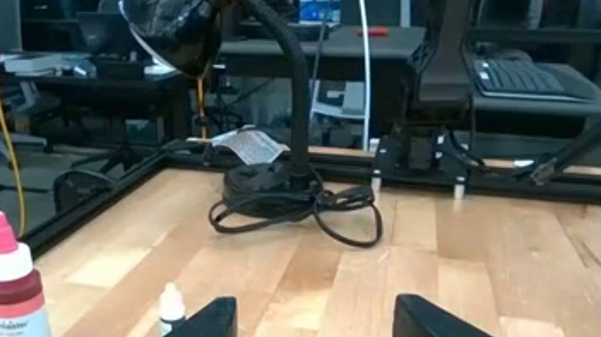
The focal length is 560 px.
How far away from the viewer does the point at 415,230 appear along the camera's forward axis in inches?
24.76

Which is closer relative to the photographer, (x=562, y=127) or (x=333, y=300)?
(x=333, y=300)

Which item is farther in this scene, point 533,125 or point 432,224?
point 533,125

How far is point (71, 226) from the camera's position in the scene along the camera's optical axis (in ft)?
1.92

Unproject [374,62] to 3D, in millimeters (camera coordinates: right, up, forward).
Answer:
(132, 191, 1048)

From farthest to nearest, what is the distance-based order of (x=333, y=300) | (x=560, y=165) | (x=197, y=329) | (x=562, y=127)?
(x=562, y=127) → (x=560, y=165) → (x=333, y=300) → (x=197, y=329)

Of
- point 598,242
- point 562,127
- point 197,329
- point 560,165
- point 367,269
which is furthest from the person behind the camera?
point 562,127

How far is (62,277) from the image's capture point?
49.2cm

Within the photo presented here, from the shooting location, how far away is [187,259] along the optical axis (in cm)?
53.8

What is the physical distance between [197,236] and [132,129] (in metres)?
3.16

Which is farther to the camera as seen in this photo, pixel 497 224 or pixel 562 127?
pixel 562 127

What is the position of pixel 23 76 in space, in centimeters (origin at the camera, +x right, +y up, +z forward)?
(-102.4, 34.0, 202.4)

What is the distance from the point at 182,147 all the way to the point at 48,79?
56.03 inches

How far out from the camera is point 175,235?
0.59 meters

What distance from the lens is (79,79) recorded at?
6.575ft

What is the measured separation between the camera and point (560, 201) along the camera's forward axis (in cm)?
73.3

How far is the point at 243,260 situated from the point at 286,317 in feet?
0.35

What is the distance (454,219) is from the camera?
661mm

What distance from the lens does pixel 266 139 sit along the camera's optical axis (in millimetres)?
791

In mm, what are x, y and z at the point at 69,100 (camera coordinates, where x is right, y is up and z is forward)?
(-1105, 325, 2628)

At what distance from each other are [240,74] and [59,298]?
0.74 m

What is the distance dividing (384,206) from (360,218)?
0.196ft

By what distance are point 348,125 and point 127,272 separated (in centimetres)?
82.2
